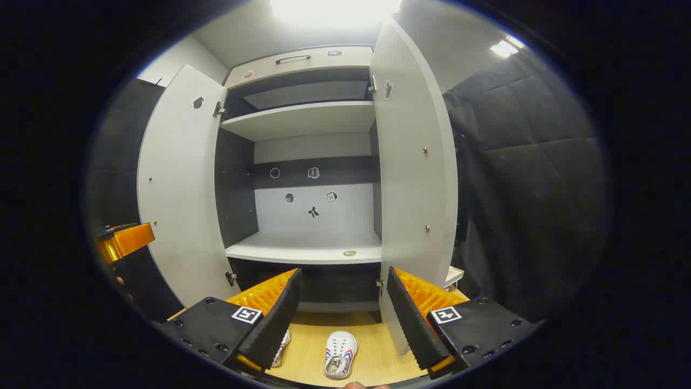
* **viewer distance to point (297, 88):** 51.6 cm
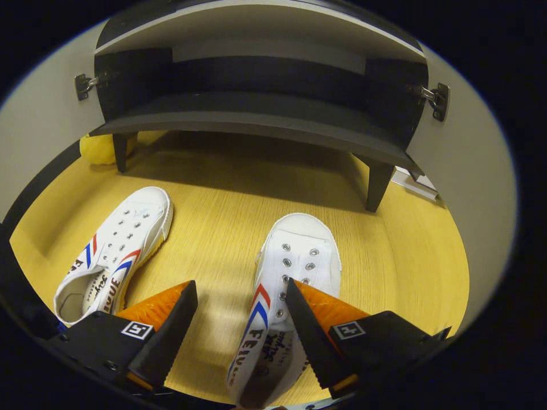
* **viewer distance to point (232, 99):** 25.9 cm
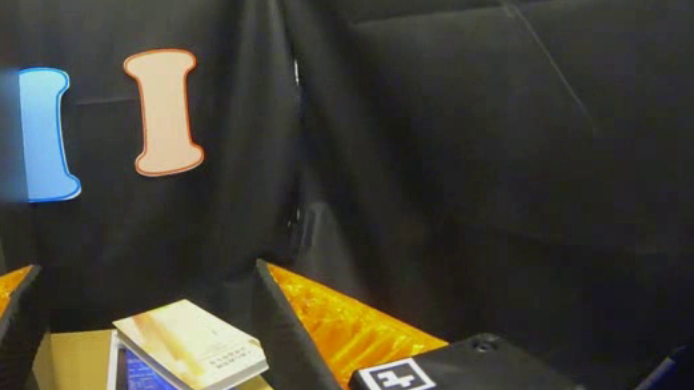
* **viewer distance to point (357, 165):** 28.2 cm
